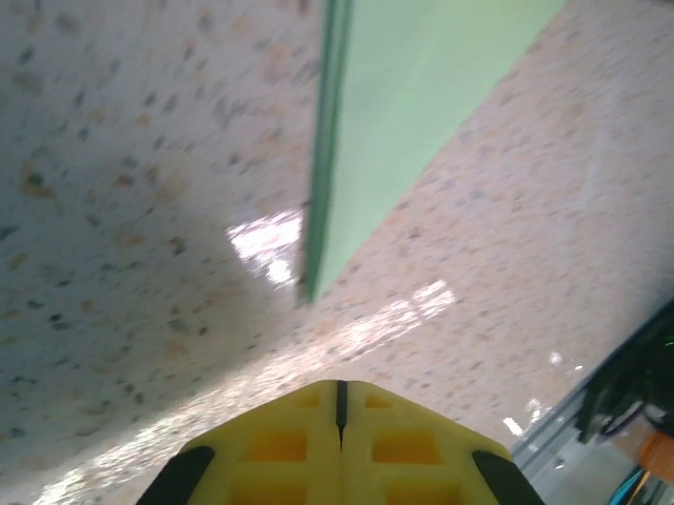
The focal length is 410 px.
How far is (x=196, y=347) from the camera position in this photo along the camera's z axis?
0.301ft

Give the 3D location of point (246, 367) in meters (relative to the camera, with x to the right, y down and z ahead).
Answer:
(-0.023, 0.029, 0.102)

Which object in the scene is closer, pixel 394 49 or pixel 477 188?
pixel 394 49

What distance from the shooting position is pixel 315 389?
0.083 metres

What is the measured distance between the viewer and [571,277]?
0.211 m

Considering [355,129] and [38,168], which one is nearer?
[38,168]

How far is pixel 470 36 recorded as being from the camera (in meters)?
0.107

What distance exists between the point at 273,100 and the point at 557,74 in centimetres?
10.8

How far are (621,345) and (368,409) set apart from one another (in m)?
0.344

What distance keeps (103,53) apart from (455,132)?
0.291ft

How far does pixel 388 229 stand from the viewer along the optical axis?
0.115 m

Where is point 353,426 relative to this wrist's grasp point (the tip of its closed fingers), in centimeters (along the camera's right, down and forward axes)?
(0.1, -0.5, -2.4)

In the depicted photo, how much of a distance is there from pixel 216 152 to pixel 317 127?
2.3 centimetres

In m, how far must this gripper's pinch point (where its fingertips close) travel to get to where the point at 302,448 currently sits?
0.024

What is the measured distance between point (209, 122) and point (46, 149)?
26mm

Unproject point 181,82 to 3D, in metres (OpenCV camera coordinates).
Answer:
(-0.027, -0.029, 0.070)

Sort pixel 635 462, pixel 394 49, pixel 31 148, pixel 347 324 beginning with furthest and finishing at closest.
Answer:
pixel 635 462, pixel 347 324, pixel 394 49, pixel 31 148

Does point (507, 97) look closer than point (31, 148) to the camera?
No

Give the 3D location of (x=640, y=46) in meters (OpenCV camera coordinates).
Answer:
(0.123, -0.083, 0.165)

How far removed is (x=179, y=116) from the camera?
2.84 inches

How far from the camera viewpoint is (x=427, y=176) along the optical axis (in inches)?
4.59

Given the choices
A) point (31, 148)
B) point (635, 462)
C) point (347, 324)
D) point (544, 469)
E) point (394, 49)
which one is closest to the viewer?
point (31, 148)

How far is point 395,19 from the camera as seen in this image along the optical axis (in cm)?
9.1

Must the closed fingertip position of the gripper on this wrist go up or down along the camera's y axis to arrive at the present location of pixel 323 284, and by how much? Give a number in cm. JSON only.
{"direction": "up", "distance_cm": 2.6}

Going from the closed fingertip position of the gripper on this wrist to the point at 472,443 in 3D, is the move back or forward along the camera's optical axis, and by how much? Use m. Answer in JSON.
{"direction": "back", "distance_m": 0.029}

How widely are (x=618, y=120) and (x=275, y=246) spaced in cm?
17.0

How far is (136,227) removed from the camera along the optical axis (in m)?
0.075
